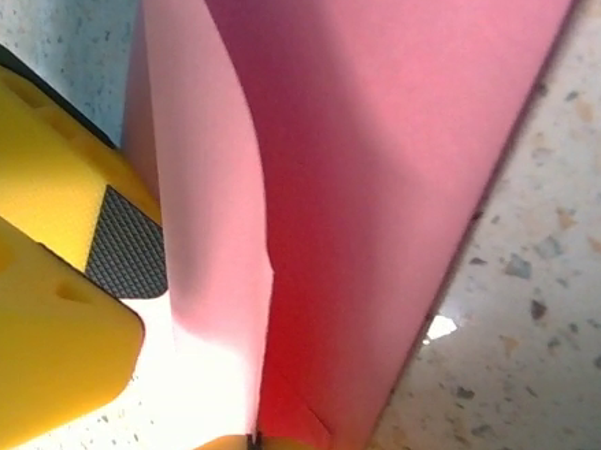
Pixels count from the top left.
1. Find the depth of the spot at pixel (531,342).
7.0 centimetres
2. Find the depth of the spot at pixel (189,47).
9.6 centimetres
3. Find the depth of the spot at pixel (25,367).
6.7 centimetres
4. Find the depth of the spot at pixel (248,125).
8.8 centimetres
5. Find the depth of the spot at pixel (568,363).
6.7 centimetres
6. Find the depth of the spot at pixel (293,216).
9.6 centimetres
